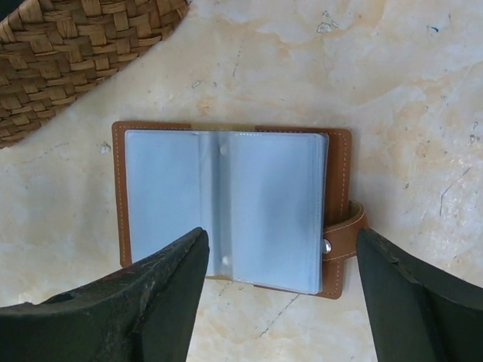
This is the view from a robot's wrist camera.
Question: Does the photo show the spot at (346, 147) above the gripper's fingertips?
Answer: yes

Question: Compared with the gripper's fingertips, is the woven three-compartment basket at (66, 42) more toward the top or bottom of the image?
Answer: top

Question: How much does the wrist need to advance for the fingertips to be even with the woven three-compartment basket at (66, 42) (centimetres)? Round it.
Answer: 9 cm

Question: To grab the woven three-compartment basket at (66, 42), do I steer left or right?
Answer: left

